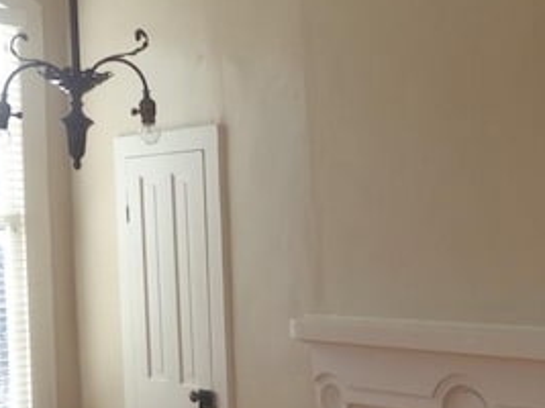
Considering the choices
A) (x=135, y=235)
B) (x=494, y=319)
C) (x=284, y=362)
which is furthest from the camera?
(x=135, y=235)

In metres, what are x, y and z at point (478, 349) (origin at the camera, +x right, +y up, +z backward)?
(0.66, -0.47, -3.00)

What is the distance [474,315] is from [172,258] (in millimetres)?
1714

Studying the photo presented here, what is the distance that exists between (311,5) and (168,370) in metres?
1.83

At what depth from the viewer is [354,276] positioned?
3587 millimetres

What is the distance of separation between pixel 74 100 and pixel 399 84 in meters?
1.14

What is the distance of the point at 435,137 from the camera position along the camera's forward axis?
130 inches

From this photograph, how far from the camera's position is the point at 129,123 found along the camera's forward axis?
469 cm

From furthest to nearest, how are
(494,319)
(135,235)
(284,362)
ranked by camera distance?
(135,235) → (284,362) → (494,319)

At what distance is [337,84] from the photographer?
3641 millimetres

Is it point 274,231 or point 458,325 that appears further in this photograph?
point 274,231

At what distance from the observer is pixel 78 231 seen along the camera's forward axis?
5102mm

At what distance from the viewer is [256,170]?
4.05 meters

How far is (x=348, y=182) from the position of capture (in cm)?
361

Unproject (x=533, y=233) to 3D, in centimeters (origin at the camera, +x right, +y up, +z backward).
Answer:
(84, -9, -300)

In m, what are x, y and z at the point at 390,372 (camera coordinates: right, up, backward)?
(0.42, -0.60, -3.33)

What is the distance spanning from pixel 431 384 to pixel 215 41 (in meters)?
1.87

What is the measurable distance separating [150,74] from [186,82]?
0.30 m

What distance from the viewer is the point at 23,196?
4.95m

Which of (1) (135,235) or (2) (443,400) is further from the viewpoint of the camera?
(1) (135,235)

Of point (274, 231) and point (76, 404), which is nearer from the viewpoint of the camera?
point (274, 231)

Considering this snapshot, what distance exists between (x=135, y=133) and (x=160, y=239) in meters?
0.54

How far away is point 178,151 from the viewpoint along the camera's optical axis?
4.40 metres
